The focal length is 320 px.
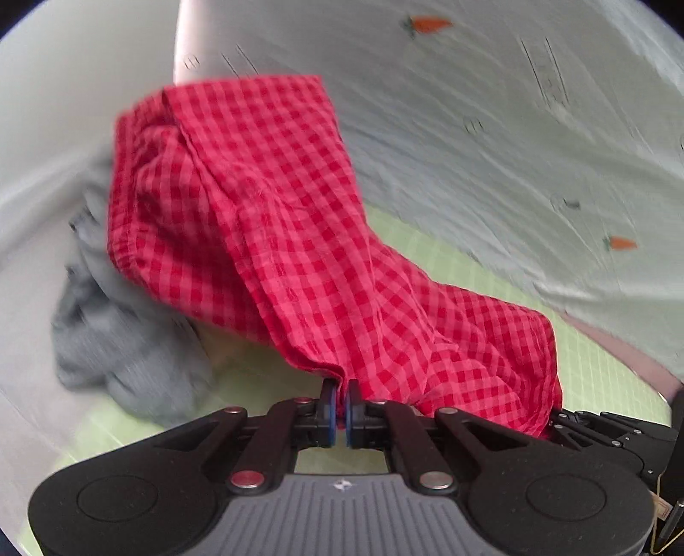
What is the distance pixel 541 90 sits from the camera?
29.0 cm

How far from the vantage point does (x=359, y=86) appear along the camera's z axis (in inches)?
16.13

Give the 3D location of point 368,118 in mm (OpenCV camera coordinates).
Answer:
(44, -315, 450)

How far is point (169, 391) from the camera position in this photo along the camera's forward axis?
0.780 feet

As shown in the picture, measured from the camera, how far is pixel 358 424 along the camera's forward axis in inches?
3.91

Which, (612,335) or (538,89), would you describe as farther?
(612,335)

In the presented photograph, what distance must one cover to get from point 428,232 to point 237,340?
367 mm

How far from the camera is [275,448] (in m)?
0.072

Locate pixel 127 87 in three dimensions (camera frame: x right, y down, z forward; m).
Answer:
(-0.352, -0.372, 0.336)

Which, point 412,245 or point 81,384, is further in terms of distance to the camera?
point 412,245

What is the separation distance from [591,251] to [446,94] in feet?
1.146

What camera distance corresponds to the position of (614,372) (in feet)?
1.585

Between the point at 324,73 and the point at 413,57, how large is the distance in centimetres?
14.9

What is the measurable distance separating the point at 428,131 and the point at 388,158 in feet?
0.278

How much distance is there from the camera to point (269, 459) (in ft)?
0.218

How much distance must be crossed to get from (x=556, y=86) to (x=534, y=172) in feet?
0.484

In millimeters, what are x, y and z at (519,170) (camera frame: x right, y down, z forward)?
(274, -219, 403)

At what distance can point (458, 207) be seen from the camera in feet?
1.612

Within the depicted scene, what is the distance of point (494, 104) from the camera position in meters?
0.344

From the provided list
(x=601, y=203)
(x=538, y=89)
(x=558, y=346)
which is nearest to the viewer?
(x=538, y=89)

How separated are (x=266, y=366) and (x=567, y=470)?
28.7 centimetres

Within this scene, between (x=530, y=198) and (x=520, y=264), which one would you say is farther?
(x=520, y=264)

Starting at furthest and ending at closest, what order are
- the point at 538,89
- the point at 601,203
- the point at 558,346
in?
the point at 558,346
the point at 601,203
the point at 538,89
